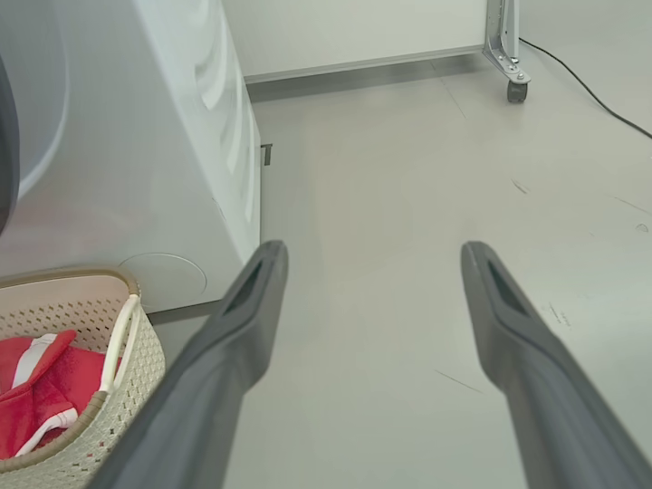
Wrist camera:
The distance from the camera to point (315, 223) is 74.1 centimetres.
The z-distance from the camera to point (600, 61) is 102.0 centimetres.
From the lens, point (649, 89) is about 89.6 centimetres away.
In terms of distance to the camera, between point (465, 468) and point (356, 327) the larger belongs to point (356, 327).
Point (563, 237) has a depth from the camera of 62.9 centimetres.
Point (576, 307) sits 53.8 centimetres from the camera.
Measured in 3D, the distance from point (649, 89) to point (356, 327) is 85.6 centimetres.
